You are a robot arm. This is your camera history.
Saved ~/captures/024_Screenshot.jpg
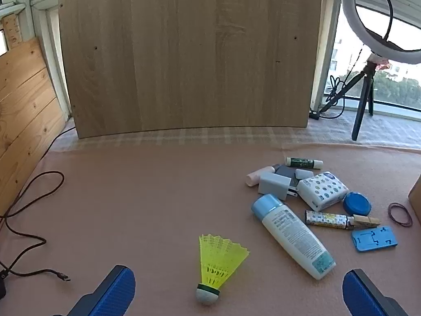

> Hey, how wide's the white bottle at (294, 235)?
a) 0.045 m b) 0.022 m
a) 0.045 m
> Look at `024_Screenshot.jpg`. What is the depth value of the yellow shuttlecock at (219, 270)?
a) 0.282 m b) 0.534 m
a) 0.282 m
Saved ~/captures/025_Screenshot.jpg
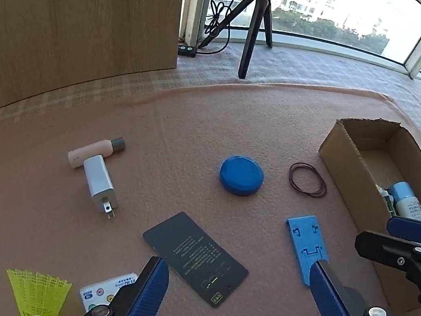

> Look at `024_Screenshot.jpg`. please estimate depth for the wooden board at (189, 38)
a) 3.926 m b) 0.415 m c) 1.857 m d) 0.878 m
b) 0.415 m
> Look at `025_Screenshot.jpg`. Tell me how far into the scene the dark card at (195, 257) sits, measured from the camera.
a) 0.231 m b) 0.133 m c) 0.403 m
a) 0.231 m
